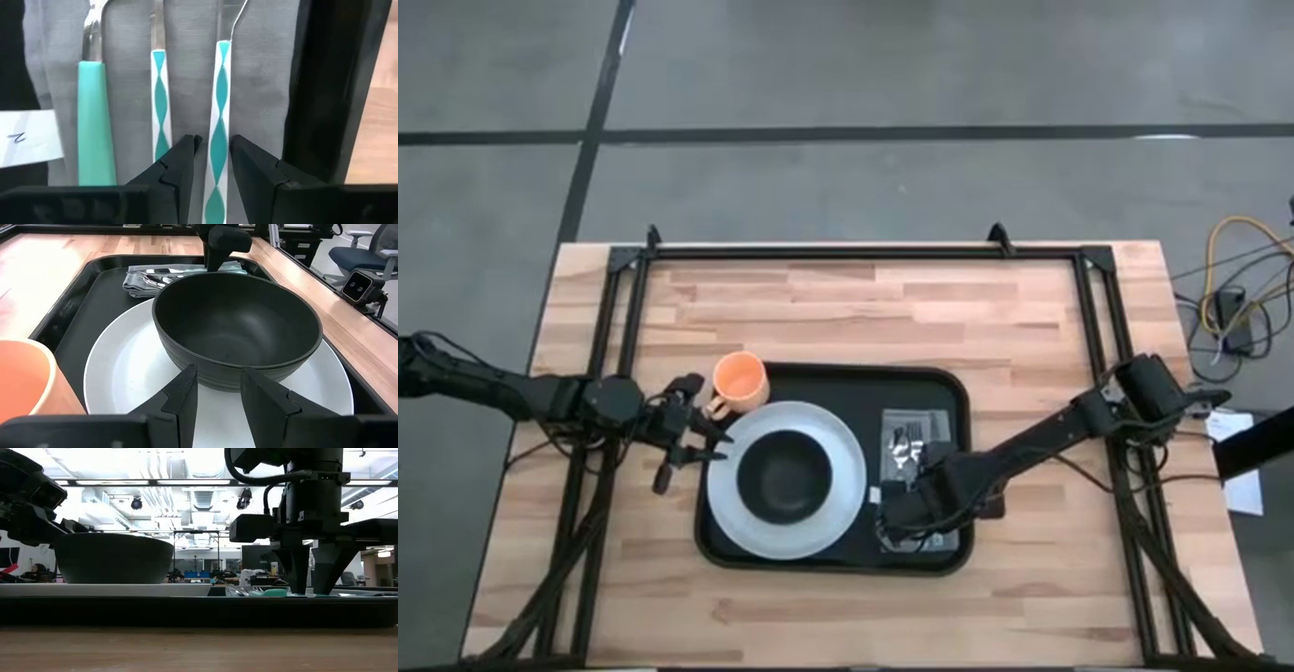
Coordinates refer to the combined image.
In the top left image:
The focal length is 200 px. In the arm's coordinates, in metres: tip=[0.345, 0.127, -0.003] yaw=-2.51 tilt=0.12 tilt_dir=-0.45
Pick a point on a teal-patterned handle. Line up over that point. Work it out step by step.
Teal-patterned handle: at (217, 112)
Where the gripper would land: (217, 147)
Offset right in the picture ~ 0.000 m
Offset up in the picture ~ 0.020 m
Picture right, in the arm's axes = (cos(yaw), sin(yaw)) = (cos(-2.51), sin(-2.51)) = (-0.807, -0.590)
Picture up, in the arm's axes = (-sin(yaw), cos(yaw)) = (0.590, -0.807)
Move = offset right * picture right + offset up * picture up = 0.000 * (-0.807, -0.590) + 0.020 * (0.590, -0.807) = (0.012, -0.016) m
Goal = tip + move = (0.345, 0.127) + (0.012, -0.016) = (0.357, 0.111) m
Length of the move = sqrt(0.012**2 + (-0.016)**2) = 0.02000 m
Lined up already (within 0.02 m)? 0.02000 >= 0.02, so no
